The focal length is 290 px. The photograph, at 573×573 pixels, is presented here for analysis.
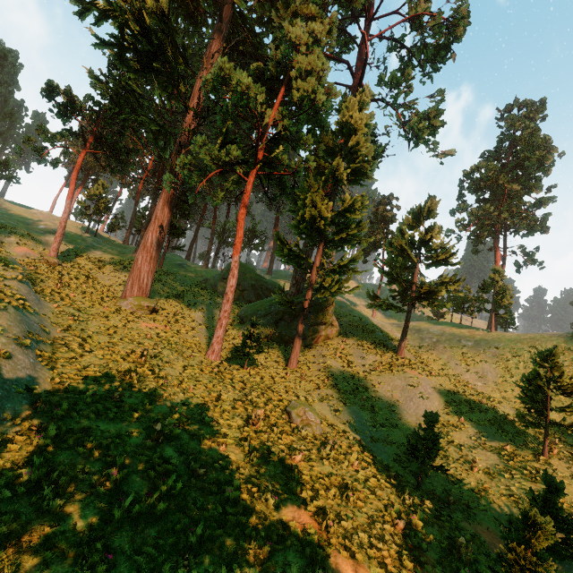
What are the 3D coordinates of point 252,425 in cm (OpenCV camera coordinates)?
(-152, 614, 1263)

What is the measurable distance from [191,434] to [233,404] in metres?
3.45

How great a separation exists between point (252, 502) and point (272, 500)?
0.60m

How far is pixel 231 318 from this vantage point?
99.5 ft

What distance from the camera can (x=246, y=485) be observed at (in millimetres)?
9414

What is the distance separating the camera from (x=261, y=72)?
82.0ft

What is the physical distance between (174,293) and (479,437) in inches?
1141

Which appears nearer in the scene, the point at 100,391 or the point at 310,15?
the point at 100,391

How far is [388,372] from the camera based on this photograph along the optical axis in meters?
23.8

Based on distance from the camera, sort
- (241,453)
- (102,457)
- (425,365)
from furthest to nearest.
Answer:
(425,365) → (241,453) → (102,457)

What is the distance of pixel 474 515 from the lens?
1292 cm

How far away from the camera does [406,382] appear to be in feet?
72.7

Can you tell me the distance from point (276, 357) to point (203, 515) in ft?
51.9

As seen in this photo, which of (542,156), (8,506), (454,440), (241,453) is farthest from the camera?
(542,156)

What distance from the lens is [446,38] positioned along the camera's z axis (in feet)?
106

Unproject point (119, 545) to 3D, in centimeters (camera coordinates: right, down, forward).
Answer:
(-374, 580, 641)

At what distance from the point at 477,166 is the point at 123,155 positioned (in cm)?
5128

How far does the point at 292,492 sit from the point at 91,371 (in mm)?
9429

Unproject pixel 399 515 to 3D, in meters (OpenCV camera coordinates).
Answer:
(4.19, 8.47, 10.61)

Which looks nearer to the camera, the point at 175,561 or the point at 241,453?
the point at 175,561

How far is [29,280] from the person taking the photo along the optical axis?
18297 millimetres

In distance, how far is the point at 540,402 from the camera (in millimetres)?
16297
